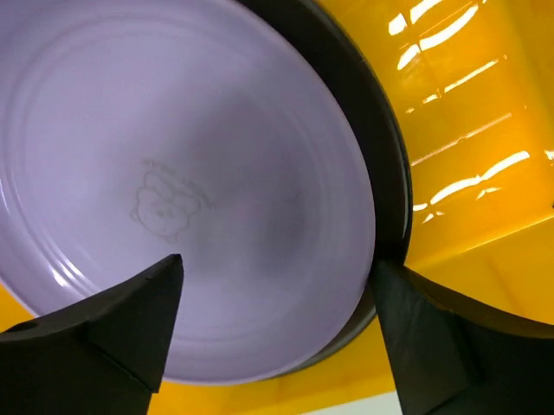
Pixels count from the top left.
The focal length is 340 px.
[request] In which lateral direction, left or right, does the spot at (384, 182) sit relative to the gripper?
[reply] Right
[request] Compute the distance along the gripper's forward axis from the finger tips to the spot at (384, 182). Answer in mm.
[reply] 9mm
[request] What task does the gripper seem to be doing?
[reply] Picking up or placing dishes
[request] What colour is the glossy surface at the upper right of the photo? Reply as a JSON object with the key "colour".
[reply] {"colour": "yellow"}
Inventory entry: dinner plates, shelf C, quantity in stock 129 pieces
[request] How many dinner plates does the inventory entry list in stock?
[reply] The entry lists 129 pieces in stock.
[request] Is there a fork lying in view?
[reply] No, there isn't.
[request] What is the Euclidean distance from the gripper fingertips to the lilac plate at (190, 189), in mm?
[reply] 51mm
